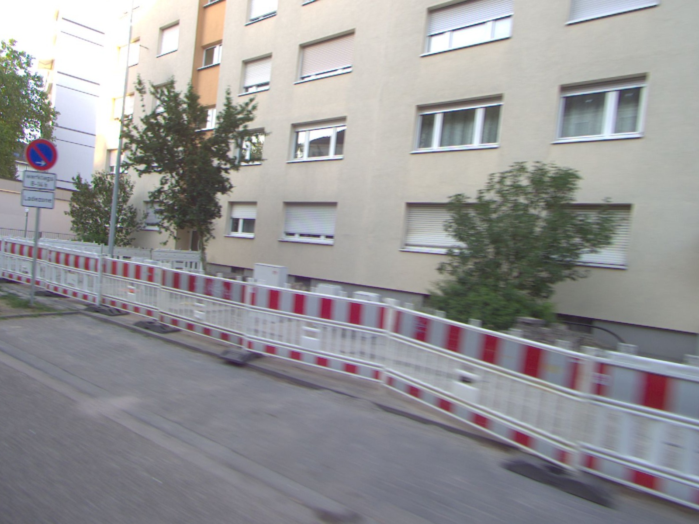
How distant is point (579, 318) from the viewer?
34.4 ft

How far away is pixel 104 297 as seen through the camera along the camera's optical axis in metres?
8.27

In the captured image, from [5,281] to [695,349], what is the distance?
15651 millimetres

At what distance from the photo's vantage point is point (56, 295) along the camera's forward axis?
29.4 feet

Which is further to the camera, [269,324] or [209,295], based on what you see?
[269,324]

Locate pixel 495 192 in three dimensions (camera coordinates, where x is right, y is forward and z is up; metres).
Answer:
(3.34, 10.14, 1.53)

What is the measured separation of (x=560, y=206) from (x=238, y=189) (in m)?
12.0

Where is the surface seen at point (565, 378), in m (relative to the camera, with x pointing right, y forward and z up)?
(1.75, 3.59, -0.91)

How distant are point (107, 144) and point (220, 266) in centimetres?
1182

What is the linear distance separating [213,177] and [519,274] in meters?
8.63

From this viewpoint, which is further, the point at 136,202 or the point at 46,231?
the point at 46,231

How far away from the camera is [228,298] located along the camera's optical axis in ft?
20.4

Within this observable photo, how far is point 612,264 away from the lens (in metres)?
10.1

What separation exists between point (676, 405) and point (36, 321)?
8.78 meters

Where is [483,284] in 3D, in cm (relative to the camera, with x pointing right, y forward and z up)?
(259, 856, -41)

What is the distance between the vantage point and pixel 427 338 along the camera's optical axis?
4.61 m

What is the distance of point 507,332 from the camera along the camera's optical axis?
7543 millimetres

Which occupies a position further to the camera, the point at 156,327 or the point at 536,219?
the point at 536,219

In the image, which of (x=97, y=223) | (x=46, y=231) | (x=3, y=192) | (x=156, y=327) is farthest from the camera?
(x=46, y=231)

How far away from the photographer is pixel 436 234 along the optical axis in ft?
41.1

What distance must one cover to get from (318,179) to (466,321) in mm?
8260

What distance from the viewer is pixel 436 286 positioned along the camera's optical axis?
9.94 metres

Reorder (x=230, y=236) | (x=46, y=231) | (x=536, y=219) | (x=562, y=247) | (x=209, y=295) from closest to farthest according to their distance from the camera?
(x=209, y=295) < (x=562, y=247) < (x=536, y=219) < (x=230, y=236) < (x=46, y=231)
